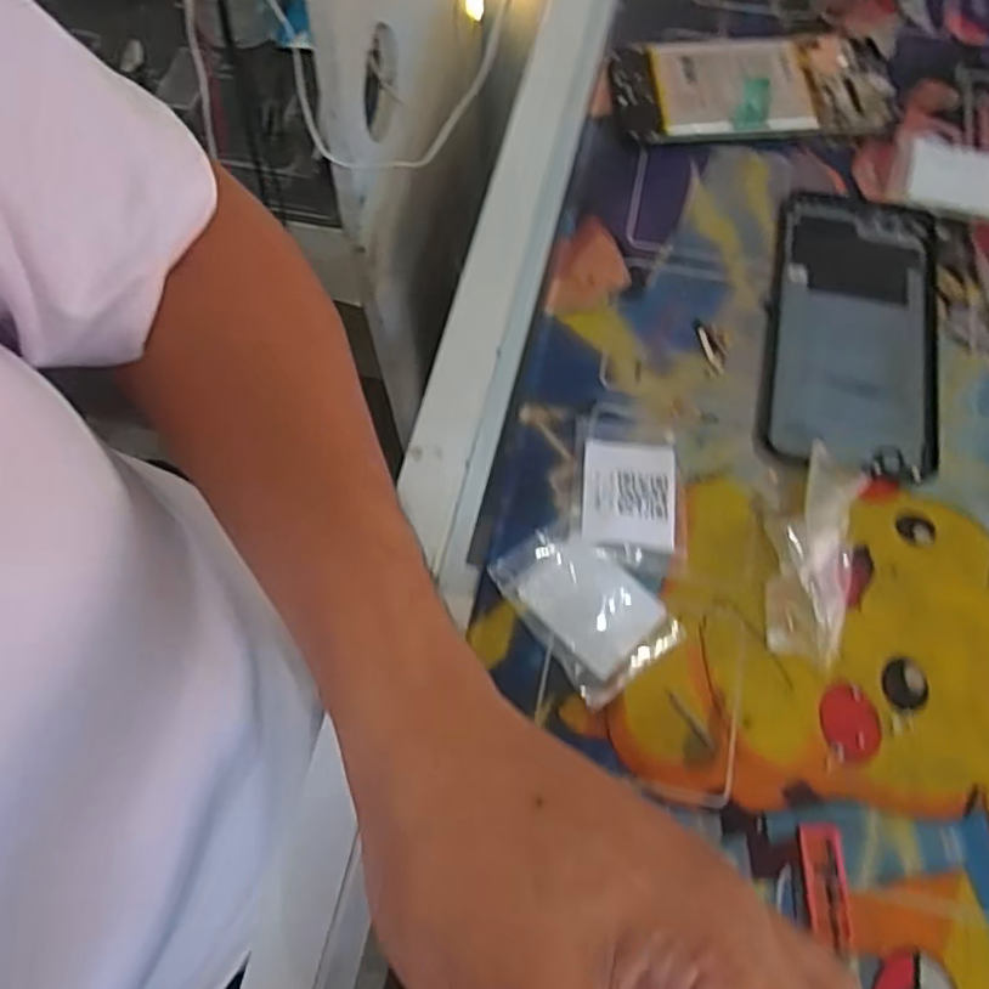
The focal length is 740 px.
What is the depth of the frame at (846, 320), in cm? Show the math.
Edges: (870, 203), (844, 464)
Physical span ≈ 12.4 cm
Apparent span = √((870 − 844)² + (464 − 203)²) = 262 px
Depth = focal length × physical span ÷ apparent span = 740 × 12.4 ÷ 262 = 35.0 cm
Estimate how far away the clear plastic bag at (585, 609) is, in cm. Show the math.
Edges: (530, 537), (638, 675)
Physical span ≈ 7.2 cm
Apparent span = √((638 − 530)² + (675 − 537)²) = 175 px
Depth = focal length × physical span ÷ apparent span = 740 × 7.2 ÷ 175 = 30.4 cm
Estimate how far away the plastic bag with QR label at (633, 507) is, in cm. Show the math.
Edges: (628, 420), (629, 566)
Physical span ≈ 6.4 cm
Apparent span = √((629 − 628)² + (566 − 420)²) = 146 px
Depth = focal length × physical span ÷ apparent span = 740 × 6.4 ÷ 146 = 32.4 cm
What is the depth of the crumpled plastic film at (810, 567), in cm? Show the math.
Edges: (825, 446), (790, 656)
Physical span ≈ 8.7 cm
Apparent span = √((825 − 790)² + (656 − 446)²) = 213 px
Depth = focal length × physical span ÷ apparent span = 740 × 8.7 ÷ 213 = 30.2 cm
